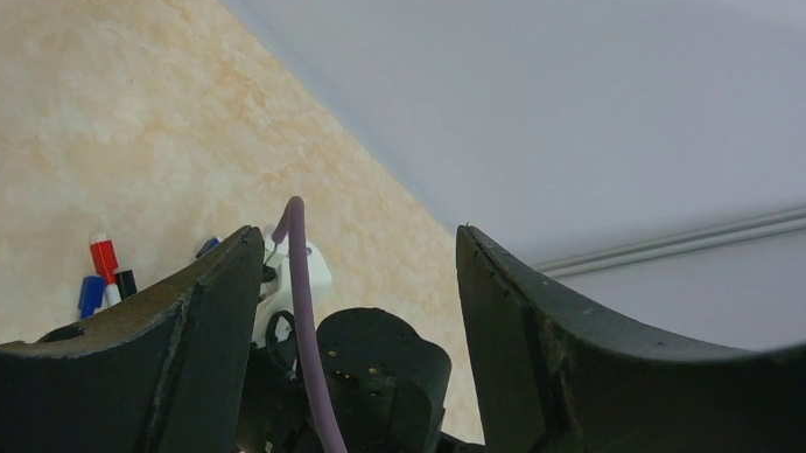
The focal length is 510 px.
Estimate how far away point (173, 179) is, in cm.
47.3
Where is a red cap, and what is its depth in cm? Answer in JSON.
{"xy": [100, 245], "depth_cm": 38.6}
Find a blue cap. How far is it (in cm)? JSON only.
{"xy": [93, 284], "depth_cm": 37.1}
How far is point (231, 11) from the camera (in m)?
0.62
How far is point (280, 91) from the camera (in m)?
0.65
